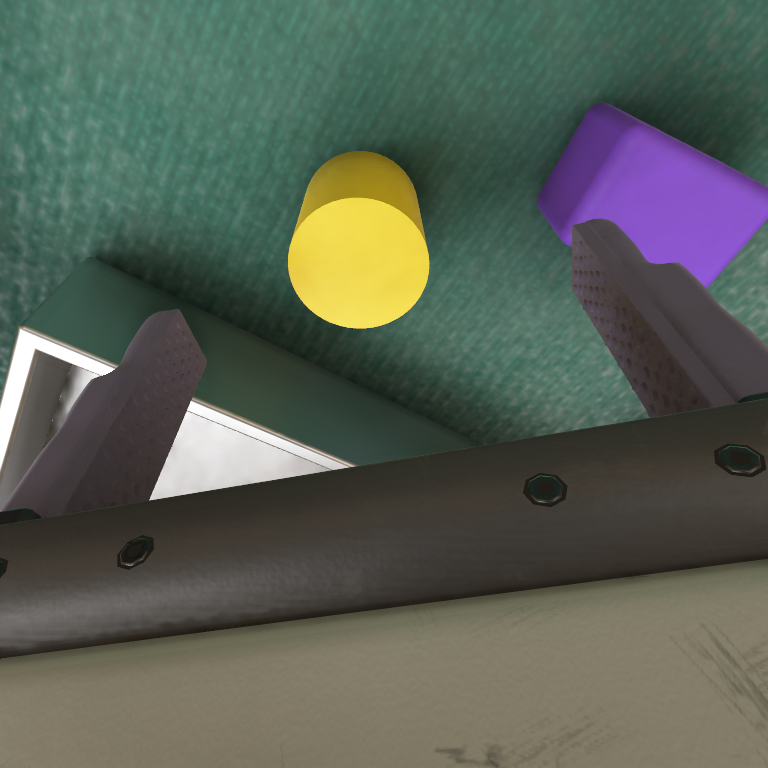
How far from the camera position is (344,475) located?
6.8 cm

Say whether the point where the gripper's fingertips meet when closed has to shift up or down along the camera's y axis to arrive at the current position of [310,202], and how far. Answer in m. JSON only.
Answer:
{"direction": "up", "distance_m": 0.032}

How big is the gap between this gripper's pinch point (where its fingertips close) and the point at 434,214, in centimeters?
7.2

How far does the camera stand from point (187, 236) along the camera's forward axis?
209 mm

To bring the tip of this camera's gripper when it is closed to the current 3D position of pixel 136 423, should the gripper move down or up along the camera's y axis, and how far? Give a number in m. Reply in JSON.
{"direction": "down", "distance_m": 0.034}

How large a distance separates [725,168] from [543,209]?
55 millimetres

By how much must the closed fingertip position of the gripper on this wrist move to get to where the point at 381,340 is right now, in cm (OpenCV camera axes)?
(0.2, 0.5, 9.0)

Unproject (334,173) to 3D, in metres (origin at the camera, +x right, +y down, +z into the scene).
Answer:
(-0.016, -0.070, 0.174)

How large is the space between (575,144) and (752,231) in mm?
64

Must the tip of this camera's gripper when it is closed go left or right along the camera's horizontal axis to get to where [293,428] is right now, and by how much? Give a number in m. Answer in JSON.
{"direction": "left", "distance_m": 0.033}

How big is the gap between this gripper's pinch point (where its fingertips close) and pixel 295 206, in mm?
74

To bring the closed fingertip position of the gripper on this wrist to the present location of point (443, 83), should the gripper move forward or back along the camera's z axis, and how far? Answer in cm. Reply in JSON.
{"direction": "forward", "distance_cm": 2.7}

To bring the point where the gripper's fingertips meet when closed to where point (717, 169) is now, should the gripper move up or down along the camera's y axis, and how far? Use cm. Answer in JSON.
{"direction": "up", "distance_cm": 4.0}

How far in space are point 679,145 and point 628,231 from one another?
2.7 centimetres

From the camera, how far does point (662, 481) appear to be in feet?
0.187

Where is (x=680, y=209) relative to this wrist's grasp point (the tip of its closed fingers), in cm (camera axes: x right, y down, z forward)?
(9.6, -3.0, 1.4)

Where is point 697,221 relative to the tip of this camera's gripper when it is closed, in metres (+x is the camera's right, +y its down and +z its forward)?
(0.103, -0.027, 0.017)

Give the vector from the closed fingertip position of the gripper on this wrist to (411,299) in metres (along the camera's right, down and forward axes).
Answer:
(0.012, -0.003, 0.021)

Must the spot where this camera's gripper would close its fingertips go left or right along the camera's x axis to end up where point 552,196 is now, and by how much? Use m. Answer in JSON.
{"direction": "right", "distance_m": 0.062}

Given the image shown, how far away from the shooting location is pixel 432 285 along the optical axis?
22.4cm
